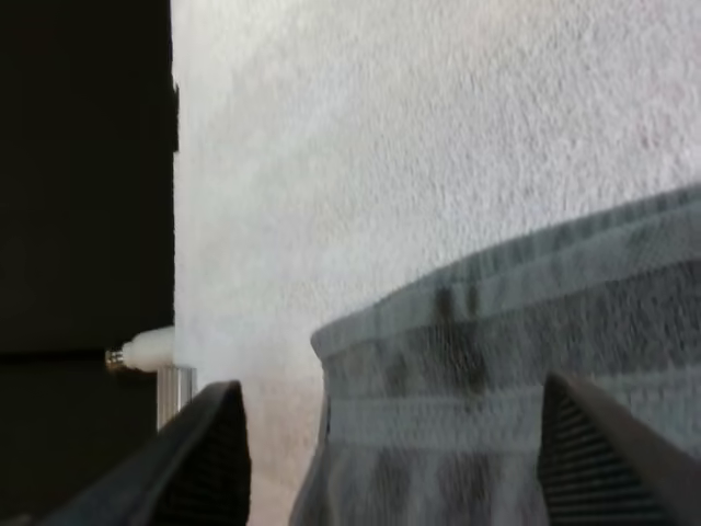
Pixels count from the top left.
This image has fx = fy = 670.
Pixel x=593, y=361 is how far from the camera? No need to be exact.
Answer:
about 0.24 m
Depth comparison between pixel x=114, y=483 and pixel x=275, y=448: which is farther?
Answer:
pixel x=275, y=448
Pixel x=630, y=25 is how far from the camera? No need to be exact.
Answer:
about 0.24 m
